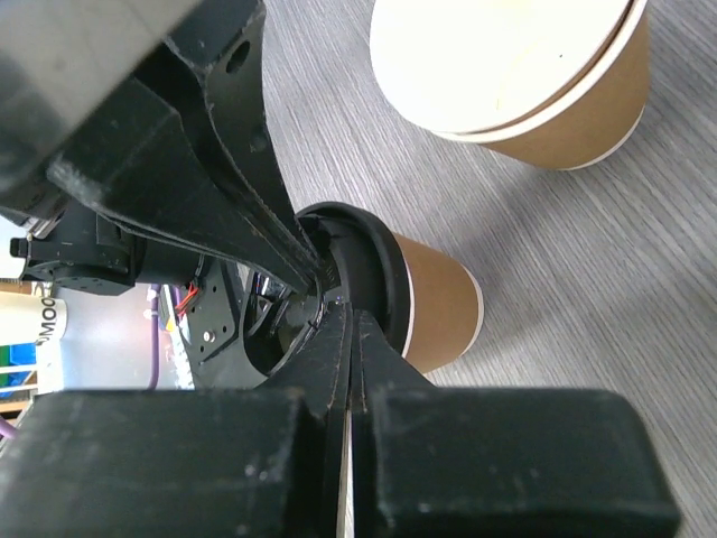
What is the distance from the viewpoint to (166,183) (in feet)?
0.312

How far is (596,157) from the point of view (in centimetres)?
19.7

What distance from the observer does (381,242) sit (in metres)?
0.160

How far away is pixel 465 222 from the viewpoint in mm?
248

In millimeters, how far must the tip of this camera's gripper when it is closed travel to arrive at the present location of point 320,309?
21

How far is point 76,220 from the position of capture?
0.313 m

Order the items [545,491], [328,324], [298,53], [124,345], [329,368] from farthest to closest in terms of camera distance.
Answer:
[124,345], [298,53], [328,324], [329,368], [545,491]

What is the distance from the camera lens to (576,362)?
0.205 m

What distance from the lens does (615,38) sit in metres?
0.119

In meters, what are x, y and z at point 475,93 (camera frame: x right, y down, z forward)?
(0.055, -0.083, 0.208)

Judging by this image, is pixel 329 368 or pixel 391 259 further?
pixel 391 259

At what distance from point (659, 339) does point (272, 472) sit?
202 millimetres

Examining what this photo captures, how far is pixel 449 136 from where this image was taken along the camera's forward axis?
0.491ft

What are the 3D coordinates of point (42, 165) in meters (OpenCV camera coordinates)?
(-0.053, -0.017, 0.072)

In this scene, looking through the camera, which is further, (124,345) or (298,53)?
(124,345)

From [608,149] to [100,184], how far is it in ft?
0.659

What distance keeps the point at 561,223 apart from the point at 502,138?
0.093 meters

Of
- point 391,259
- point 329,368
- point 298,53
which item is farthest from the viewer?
point 298,53

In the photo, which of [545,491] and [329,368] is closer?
[545,491]

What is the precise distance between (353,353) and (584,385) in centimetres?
14.9

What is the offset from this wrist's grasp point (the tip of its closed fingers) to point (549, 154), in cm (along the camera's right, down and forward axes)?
(7.9, -6.4, 2.6)

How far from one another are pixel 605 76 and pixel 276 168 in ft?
0.330

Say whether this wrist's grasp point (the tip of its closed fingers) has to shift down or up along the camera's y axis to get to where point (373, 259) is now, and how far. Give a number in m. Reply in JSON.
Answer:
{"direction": "up", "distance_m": 0.021}

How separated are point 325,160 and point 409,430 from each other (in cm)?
31.1

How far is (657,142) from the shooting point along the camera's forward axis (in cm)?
19.1

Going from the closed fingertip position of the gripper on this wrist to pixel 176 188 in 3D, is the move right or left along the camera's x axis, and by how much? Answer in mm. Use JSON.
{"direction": "left", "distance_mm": 39}

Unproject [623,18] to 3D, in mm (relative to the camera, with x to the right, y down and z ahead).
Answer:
(70, -67, 116)
